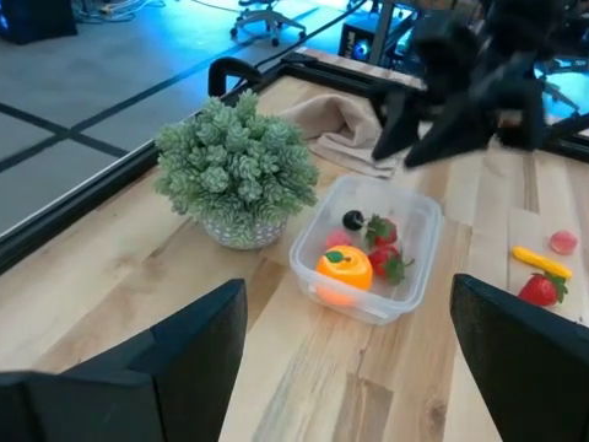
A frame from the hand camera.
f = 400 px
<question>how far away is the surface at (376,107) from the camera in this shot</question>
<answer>45.2 cm</answer>
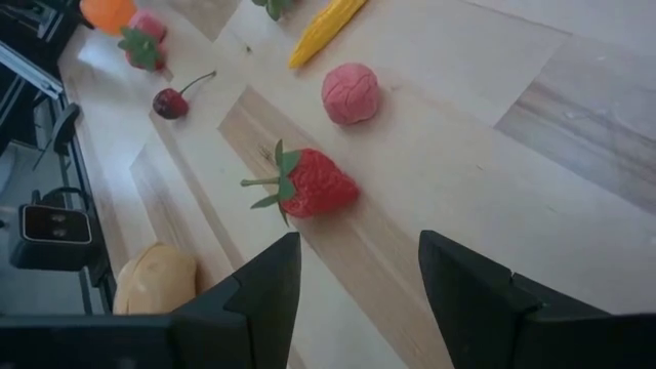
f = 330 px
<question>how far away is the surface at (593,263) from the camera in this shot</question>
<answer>10.2 cm</answer>
